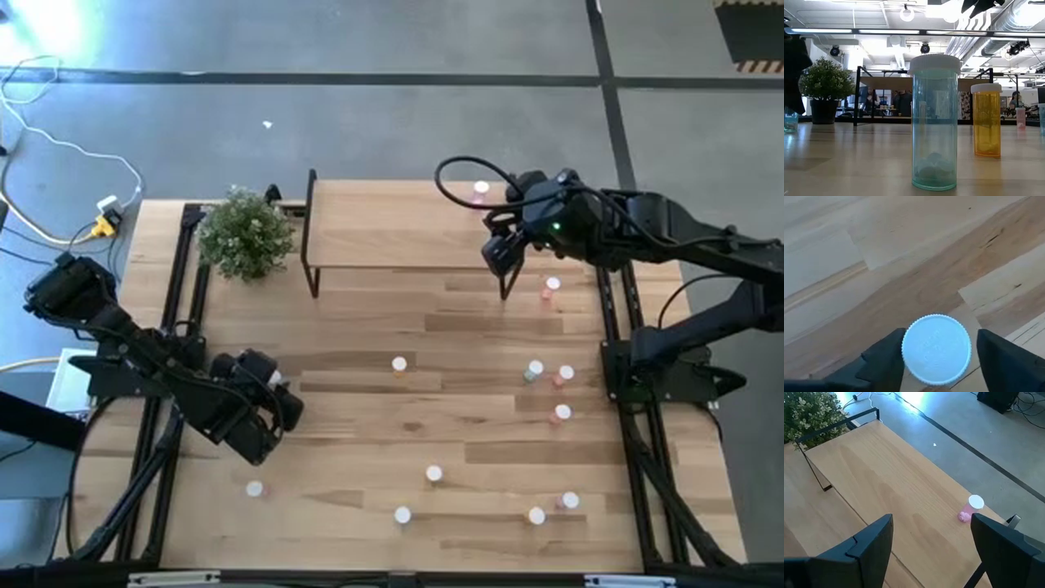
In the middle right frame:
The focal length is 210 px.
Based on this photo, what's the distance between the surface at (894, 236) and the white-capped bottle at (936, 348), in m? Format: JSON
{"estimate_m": 0.119}
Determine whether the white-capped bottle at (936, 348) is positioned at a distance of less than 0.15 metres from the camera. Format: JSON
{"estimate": true}
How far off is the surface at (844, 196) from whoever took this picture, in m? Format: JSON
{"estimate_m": 0.190}
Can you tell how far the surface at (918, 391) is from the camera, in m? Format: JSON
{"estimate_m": 0.133}
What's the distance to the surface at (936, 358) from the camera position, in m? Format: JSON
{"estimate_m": 0.078}
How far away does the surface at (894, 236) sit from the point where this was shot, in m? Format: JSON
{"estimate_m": 0.175}
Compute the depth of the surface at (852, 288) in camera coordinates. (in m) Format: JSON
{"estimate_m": 0.160}
